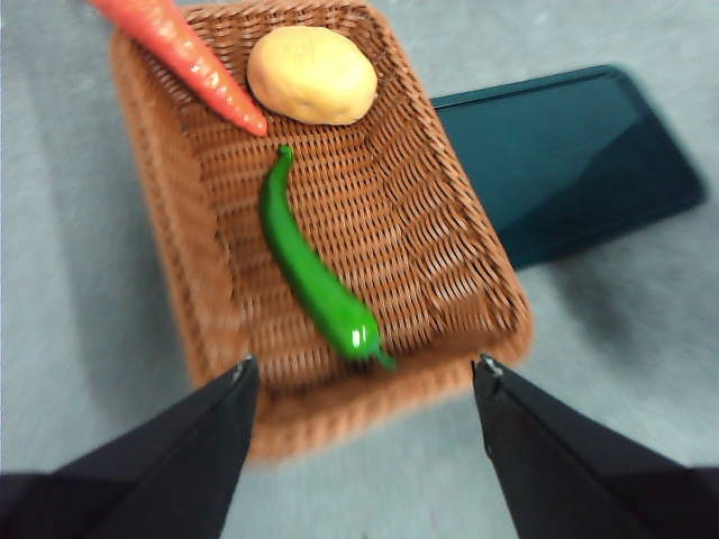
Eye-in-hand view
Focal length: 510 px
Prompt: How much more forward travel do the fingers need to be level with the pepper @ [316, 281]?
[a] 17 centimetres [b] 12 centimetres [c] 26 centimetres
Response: a

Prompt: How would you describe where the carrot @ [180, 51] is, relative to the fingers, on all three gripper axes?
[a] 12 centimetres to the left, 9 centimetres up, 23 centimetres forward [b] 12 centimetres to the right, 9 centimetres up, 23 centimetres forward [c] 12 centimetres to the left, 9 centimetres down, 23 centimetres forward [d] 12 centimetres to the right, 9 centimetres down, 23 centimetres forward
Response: a

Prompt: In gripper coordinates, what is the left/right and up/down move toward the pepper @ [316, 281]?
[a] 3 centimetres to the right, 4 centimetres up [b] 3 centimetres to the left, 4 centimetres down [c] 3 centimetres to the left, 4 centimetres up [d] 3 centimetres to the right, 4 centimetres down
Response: b

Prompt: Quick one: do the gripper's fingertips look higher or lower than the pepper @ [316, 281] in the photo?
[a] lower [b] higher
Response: a

